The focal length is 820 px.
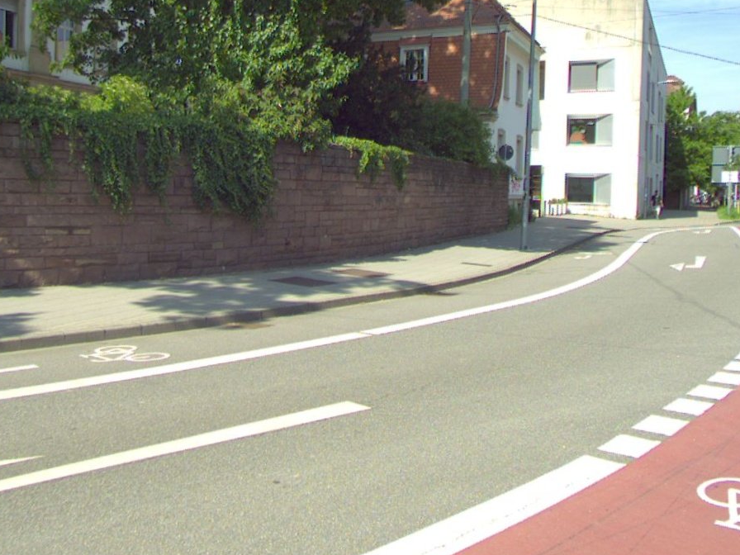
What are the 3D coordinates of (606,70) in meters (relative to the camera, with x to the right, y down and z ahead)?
(14.56, -12.54, 53.67)

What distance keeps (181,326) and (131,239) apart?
127 inches

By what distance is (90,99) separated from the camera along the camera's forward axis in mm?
13909

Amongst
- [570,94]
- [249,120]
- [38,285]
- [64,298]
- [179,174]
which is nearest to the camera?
[64,298]

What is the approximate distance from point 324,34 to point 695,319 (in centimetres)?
1136

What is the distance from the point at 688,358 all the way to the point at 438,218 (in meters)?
15.2

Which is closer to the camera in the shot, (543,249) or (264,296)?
(264,296)

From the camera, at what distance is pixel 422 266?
1717 centimetres

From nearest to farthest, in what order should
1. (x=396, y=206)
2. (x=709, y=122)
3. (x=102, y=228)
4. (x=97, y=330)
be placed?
1. (x=97, y=330)
2. (x=102, y=228)
3. (x=396, y=206)
4. (x=709, y=122)

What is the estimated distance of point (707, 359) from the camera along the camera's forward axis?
8664 mm

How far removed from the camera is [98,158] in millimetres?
11689

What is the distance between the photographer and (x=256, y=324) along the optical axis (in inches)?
403

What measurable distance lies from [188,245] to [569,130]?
4472 centimetres

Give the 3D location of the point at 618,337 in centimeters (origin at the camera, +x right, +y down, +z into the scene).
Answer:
(272, 62, 989)

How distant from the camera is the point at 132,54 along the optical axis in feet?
79.7

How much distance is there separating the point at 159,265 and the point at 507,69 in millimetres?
26059

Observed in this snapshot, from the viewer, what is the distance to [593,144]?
5396 centimetres

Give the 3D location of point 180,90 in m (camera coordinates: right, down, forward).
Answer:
(-4.54, -4.31, 19.06)

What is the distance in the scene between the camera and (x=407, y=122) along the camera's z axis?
25470 mm

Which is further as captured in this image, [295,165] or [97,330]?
[295,165]

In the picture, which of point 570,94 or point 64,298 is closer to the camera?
point 64,298

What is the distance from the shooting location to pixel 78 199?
11.6 m

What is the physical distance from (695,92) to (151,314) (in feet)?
274
